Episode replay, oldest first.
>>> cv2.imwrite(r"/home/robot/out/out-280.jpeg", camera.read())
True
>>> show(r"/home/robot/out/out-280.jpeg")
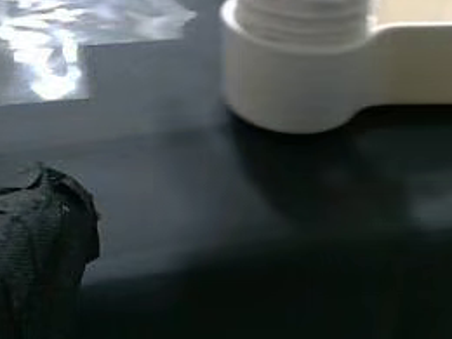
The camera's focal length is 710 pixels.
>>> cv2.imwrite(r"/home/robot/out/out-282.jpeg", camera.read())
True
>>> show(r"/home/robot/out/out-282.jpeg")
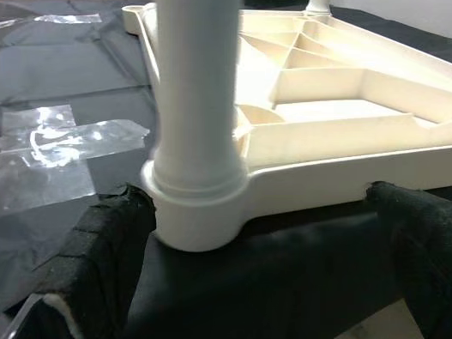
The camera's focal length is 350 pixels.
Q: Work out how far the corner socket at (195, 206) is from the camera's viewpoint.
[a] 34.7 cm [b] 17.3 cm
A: b
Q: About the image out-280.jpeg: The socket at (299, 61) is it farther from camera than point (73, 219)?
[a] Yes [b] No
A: a
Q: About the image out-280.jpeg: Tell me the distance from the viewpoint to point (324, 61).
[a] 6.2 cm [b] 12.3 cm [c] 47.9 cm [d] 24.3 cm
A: d
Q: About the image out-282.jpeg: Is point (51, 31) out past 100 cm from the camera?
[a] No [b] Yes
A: a
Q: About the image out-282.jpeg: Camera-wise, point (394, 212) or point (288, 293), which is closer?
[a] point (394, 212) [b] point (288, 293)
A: a
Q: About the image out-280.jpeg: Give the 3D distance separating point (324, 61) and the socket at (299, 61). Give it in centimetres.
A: 0.9 cm
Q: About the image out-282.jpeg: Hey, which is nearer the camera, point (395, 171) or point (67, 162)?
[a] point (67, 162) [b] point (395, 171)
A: b
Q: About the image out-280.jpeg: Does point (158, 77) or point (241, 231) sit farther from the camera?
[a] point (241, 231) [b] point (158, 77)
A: b
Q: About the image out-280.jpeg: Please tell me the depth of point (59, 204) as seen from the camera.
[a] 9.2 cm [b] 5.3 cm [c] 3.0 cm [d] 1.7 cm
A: a
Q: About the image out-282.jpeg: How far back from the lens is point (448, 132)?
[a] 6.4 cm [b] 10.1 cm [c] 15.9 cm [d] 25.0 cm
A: d
